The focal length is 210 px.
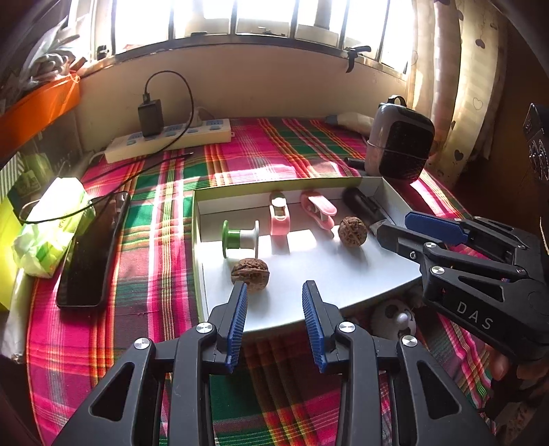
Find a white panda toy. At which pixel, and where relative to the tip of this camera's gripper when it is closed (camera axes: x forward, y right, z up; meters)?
(395, 317), offset (0.011, 0.098, -0.034)

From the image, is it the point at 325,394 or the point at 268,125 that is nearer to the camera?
the point at 325,394

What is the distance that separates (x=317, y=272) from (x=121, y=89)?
0.524 m

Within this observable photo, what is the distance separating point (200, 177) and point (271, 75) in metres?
0.332

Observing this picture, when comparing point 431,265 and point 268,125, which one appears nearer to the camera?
point 431,265

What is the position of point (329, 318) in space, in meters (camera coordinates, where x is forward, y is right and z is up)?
(0.086, 0.025, -0.038)

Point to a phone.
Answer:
(91, 247)

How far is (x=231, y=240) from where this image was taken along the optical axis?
17.8 centimetres

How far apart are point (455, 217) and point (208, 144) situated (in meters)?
0.478

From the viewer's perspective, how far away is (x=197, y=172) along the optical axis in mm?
280

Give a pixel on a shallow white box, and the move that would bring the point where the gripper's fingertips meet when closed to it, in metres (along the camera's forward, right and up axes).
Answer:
(343, 274), offset (0.058, 0.066, -0.005)

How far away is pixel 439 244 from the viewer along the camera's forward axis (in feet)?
0.319

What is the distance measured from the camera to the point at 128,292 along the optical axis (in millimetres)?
154

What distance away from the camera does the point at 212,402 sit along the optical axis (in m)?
0.108

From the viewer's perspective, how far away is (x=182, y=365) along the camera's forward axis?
0.182ft

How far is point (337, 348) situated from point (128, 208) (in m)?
0.269

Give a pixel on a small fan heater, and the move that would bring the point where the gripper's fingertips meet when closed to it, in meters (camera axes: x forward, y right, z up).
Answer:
(400, 151), offset (0.135, 0.194, 0.160)

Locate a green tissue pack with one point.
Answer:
(51,223)

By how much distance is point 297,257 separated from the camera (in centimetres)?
19.8

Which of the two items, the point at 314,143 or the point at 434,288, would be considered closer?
the point at 434,288

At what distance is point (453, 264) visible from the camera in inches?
3.12

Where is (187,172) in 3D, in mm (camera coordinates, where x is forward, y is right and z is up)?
(281, -126, 89)
